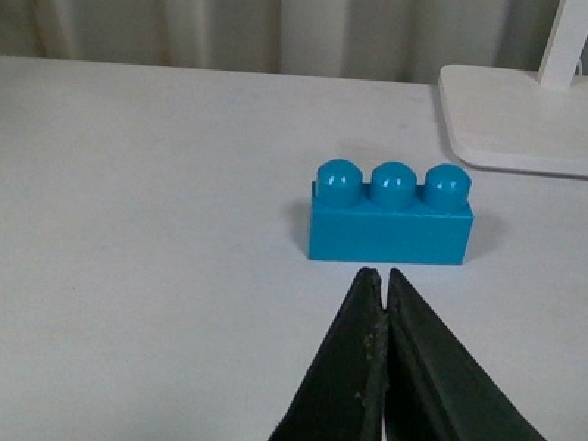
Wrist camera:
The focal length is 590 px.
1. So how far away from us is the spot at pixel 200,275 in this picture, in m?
0.352
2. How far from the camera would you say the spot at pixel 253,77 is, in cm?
58.8
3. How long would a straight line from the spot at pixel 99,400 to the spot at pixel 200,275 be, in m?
0.093
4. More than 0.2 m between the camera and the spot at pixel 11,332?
Yes.
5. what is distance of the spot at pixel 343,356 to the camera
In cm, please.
7.6
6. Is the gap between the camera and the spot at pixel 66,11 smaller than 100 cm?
Yes.
